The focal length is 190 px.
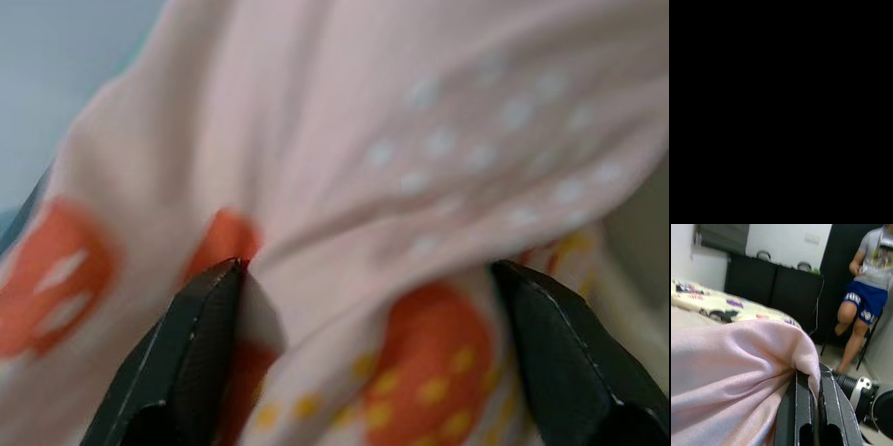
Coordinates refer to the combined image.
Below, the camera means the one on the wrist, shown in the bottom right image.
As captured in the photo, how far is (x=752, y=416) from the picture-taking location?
84 mm

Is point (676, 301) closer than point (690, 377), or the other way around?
point (690, 377)

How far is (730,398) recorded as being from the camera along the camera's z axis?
0.087 meters

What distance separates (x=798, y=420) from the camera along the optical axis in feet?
0.218

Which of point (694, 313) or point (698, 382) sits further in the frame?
point (694, 313)

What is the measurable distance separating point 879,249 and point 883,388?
4.408 feet

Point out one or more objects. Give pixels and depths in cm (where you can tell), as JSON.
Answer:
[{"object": "person", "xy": [872, 293]}, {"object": "cloth", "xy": [738, 363], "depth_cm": 9.3}]

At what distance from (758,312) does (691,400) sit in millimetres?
947

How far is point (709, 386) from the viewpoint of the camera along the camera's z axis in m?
0.087

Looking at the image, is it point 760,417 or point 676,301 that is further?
point 676,301

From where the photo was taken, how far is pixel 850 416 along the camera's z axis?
0.217 feet

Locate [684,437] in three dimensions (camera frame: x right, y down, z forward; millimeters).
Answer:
(-40, 43, 81)

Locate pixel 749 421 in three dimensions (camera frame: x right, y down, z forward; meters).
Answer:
(-0.014, 0.037, 0.081)

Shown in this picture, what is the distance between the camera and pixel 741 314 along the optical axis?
0.957 metres

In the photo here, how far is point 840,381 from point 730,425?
0.221 m

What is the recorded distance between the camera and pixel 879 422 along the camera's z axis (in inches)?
9.05

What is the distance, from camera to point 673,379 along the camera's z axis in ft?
0.292

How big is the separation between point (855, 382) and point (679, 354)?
0.245m
